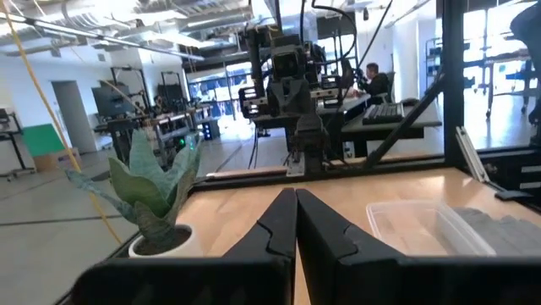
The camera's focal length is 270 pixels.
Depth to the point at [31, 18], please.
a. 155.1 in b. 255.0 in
a. 155.1 in
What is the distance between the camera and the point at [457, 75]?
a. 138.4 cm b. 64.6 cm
b. 64.6 cm
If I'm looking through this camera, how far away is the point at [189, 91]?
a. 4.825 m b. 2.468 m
a. 4.825 m
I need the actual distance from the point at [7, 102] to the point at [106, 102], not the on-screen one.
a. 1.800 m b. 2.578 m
a. 1.800 m
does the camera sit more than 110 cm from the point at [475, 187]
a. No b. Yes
a. No
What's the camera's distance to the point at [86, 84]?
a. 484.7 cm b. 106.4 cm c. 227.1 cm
a. 484.7 cm
